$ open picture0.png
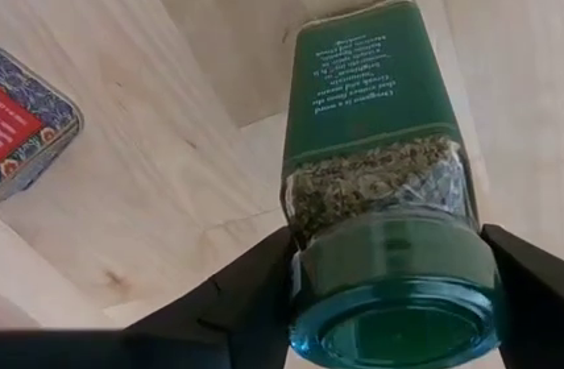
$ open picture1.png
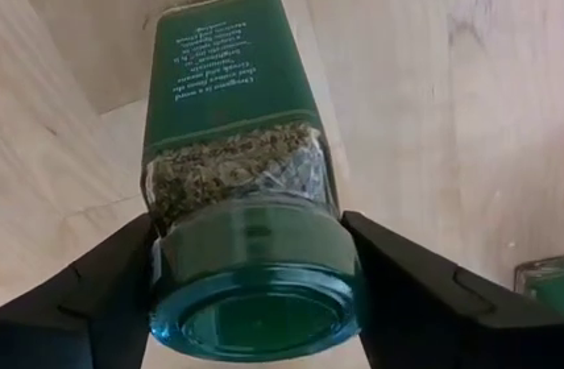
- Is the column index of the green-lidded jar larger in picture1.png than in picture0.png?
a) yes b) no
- b
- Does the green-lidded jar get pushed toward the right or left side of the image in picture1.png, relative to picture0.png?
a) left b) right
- a
